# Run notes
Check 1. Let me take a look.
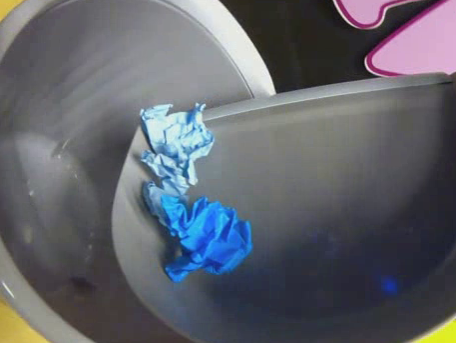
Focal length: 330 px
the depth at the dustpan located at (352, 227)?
In camera coordinates, the dustpan located at (352, 227) has a depth of 5.7 in.

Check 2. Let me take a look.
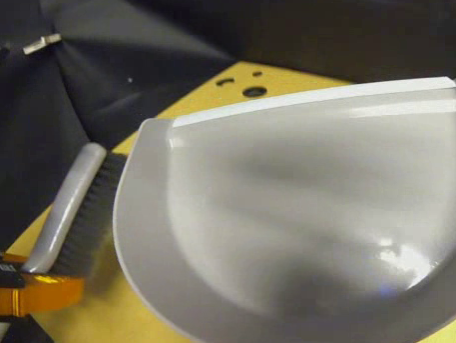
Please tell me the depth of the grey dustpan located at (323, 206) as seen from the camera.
From the lens, the grey dustpan located at (323, 206) is about 6.1 in away.

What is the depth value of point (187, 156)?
The estimated depth of point (187, 156) from the camera is 7.7 in.

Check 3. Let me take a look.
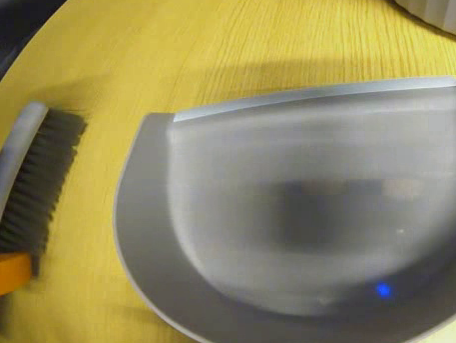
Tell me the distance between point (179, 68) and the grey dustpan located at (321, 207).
Measured point to point, point (179, 68) and the grey dustpan located at (321, 207) are 7.2 in apart.

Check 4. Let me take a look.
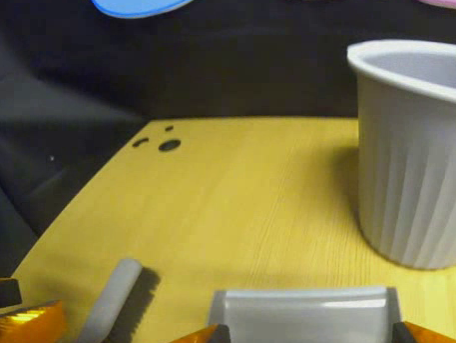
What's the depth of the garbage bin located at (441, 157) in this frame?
The garbage bin located at (441, 157) has a depth from the camera of 8.0 in.

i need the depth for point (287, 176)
The depth of point (287, 176) is 20.9 in.

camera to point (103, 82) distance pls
Relative to the camera, point (103, 82) sits at a depth of 30.3 in.

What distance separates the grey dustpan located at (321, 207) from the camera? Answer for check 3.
In camera coordinates, the grey dustpan located at (321, 207) has a depth of 5.9 in.

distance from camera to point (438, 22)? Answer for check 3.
The depth at point (438, 22) is 6.7 in.

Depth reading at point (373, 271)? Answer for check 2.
Point (373, 271) has a depth from the camera of 5.1 in.

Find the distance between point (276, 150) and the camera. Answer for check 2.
In camera coordinates, point (276, 150) has a depth of 6.8 in.

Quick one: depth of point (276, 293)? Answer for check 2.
From where the picture was taken, point (276, 293) is about 5.6 in away.

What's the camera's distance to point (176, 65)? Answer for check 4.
Point (176, 65) has a depth from the camera of 26.9 in.

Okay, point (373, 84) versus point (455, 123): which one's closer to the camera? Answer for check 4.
Between point (373, 84) and point (455, 123), the lens is nearest to point (455, 123).

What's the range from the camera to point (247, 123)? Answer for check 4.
Relative to the camera, point (247, 123) sits at a depth of 29.2 in.

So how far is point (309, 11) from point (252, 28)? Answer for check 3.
From point (309, 11) to point (252, 28) it is 2.1 in.

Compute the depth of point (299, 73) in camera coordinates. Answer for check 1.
The range from the camera to point (299, 73) is 14.5 in.

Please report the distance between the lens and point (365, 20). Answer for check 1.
The distance between the lens and point (365, 20) is 12.1 in.

